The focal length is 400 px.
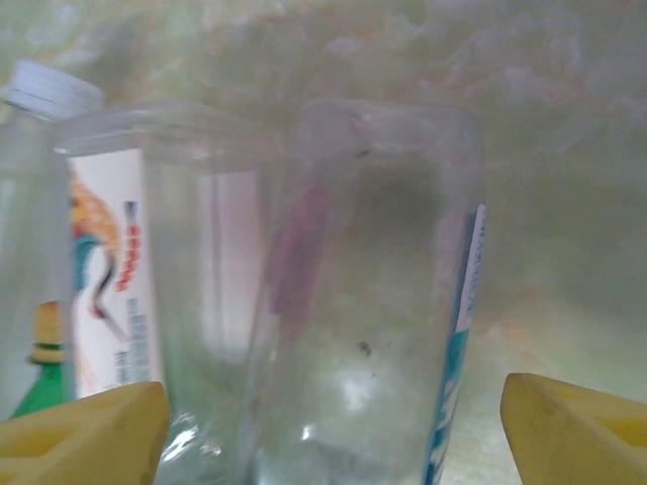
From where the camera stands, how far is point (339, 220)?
0.480 ft

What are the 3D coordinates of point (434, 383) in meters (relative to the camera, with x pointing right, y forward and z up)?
(0.037, 0.134, -0.048)

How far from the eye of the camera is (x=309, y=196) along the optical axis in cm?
15.0

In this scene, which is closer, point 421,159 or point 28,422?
point 28,422

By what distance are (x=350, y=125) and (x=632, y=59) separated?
0.285ft

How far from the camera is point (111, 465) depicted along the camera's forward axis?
72mm

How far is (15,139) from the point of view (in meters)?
0.14

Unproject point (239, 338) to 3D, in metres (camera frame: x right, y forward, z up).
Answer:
(-0.036, 0.161, -0.039)

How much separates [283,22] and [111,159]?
0.303ft

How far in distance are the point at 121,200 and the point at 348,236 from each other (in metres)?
0.07

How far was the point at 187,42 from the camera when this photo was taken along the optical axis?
0.17m

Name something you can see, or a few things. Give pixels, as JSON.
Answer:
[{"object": "clear bottle", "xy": [374, 302]}]

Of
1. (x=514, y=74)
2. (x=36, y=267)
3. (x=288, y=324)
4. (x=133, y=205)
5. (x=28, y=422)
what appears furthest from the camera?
(x=36, y=267)

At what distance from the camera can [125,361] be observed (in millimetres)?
104

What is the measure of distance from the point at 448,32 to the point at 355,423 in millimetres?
141

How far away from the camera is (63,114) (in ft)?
0.50

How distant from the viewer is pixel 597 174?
117 millimetres

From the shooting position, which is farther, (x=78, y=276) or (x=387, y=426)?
(x=387, y=426)
